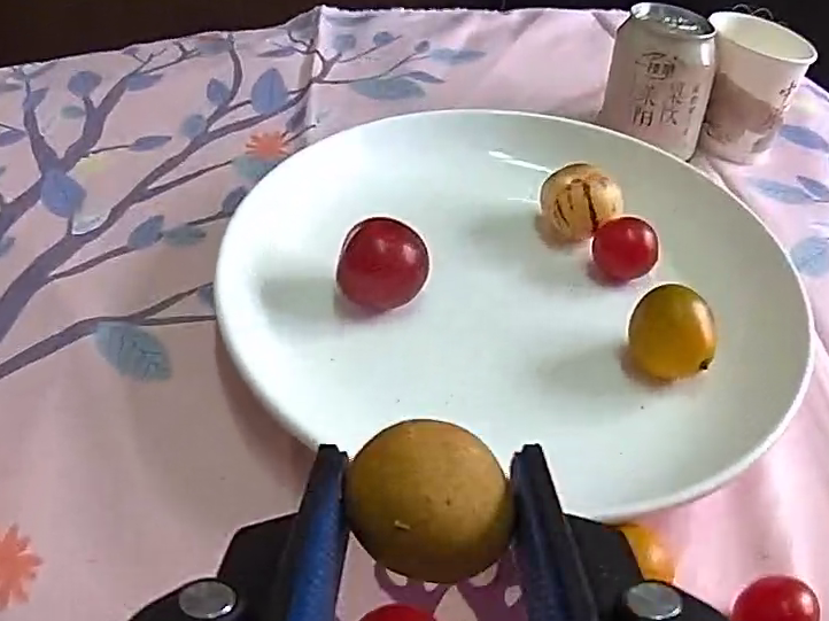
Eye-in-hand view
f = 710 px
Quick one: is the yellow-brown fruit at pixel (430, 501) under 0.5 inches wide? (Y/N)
N.

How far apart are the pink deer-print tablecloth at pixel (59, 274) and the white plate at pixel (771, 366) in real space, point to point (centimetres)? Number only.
32.7

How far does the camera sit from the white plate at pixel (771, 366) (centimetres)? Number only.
26.4

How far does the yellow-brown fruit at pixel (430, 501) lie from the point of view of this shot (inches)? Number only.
4.1

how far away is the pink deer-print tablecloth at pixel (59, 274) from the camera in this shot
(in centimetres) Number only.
31.3

